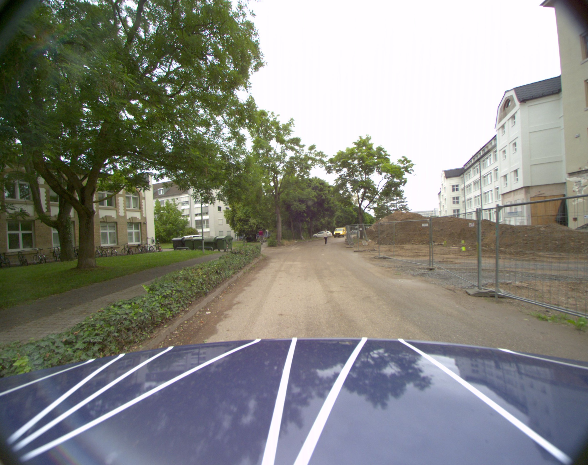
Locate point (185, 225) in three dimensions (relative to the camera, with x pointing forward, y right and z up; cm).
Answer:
(3860, -2052, 175)

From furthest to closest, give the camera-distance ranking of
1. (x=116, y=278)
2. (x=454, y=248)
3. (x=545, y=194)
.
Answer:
(x=545, y=194), (x=454, y=248), (x=116, y=278)

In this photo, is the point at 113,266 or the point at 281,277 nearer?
the point at 281,277

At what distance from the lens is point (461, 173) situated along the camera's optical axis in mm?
65869

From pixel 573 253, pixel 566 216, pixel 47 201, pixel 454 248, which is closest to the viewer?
pixel 573 253

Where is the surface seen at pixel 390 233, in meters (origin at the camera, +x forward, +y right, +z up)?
(21.80, 10.08, 0.12)

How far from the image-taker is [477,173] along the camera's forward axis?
175 ft

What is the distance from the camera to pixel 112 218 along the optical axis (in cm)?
1961

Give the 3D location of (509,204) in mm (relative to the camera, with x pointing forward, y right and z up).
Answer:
(31427, 32630, 4591)

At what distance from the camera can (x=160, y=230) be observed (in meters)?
35.1

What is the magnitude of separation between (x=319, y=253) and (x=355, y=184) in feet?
32.7

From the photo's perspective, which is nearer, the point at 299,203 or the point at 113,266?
the point at 113,266

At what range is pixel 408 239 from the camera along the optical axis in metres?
18.6

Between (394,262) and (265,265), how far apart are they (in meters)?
6.69

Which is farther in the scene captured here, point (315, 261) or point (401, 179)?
point (401, 179)

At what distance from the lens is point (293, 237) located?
3097 centimetres

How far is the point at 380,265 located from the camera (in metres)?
10.1

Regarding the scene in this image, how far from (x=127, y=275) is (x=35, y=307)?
3.10m

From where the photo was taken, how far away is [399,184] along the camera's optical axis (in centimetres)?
1832

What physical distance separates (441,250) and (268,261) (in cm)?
1165

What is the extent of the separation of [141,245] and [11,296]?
18.1 meters

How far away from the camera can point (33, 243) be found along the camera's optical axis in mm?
15788

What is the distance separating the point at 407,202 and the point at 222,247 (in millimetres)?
75143
